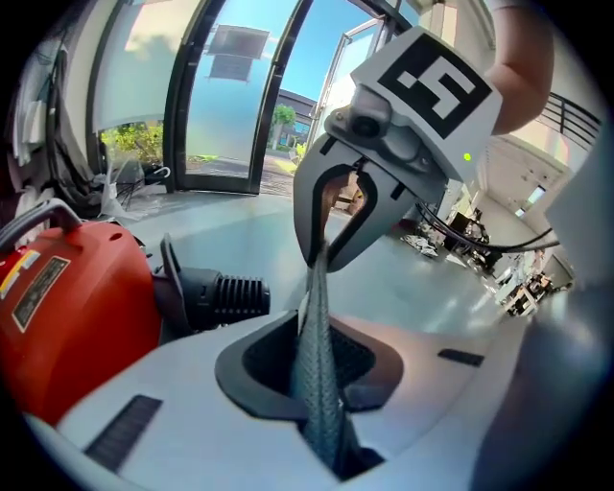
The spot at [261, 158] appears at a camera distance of 42.7 inches.
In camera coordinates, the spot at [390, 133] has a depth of 3.1 inches.
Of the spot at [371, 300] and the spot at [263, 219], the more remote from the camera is the spot at [263, 219].
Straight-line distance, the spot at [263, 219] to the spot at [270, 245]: 11.3 inches.
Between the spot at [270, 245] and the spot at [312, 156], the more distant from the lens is the spot at [270, 245].
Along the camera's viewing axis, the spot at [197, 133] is 30.9 inches out.
